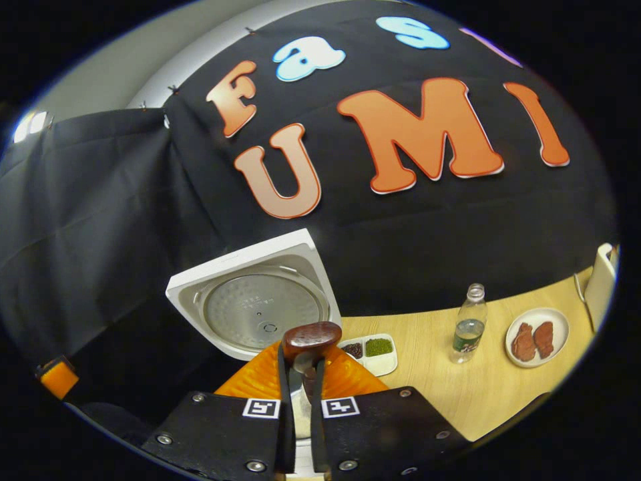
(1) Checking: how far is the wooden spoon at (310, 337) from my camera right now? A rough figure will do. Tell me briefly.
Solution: The wooden spoon at (310, 337) sits 10 cm from the camera.
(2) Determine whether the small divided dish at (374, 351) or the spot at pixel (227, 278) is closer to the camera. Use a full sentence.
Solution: Comparing how far the small divided dish at (374, 351) and the spot at pixel (227, 278) are from the camera, the nearer is the spot at pixel (227, 278).
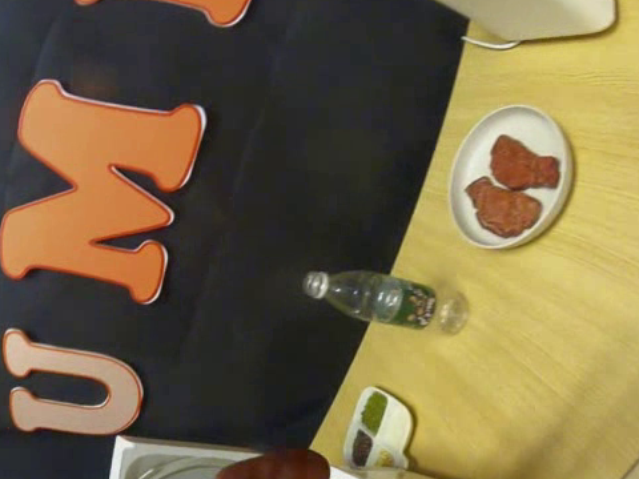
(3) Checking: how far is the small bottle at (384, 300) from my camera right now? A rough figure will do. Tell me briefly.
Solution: The small bottle at (384, 300) sits 48 cm from the camera.
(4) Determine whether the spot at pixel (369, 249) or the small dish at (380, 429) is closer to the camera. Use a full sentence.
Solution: Comparing how far the spot at pixel (369, 249) and the small dish at (380, 429) are from the camera, the nearer is the small dish at (380, 429).
